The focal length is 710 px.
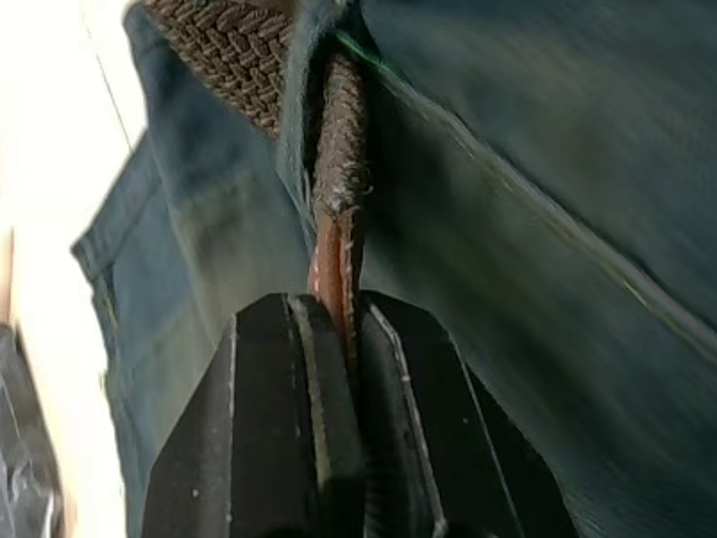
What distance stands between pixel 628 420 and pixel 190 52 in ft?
0.397

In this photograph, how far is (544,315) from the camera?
0.107 meters

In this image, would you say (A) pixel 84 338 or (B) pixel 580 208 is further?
(A) pixel 84 338

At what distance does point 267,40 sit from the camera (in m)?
0.148

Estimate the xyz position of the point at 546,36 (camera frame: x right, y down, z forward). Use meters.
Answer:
(0.026, -0.033, 0.105)

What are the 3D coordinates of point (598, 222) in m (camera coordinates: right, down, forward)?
(0.032, -0.006, 0.099)

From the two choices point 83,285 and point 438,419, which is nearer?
point 438,419

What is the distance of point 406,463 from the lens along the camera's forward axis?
65mm

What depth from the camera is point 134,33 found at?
0.746ft

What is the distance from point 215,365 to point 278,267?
0.108 metres

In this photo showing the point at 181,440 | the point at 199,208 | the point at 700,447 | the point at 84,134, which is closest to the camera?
the point at 181,440

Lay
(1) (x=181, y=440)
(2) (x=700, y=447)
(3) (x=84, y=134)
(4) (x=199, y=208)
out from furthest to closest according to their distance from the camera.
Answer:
(3) (x=84, y=134) → (4) (x=199, y=208) → (2) (x=700, y=447) → (1) (x=181, y=440)

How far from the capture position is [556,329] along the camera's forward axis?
0.105 m

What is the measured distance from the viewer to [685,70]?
92mm

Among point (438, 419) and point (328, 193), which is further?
point (328, 193)

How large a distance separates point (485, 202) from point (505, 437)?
2.04 inches

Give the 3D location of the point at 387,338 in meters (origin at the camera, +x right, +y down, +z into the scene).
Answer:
(0.003, 0.008, 0.077)

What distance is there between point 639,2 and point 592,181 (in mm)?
23

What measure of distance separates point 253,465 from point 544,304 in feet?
0.197

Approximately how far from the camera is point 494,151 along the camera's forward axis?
4.33 inches

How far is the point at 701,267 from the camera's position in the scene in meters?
0.090

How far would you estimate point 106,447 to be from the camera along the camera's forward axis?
0.356 m

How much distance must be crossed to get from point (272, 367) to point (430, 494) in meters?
0.020
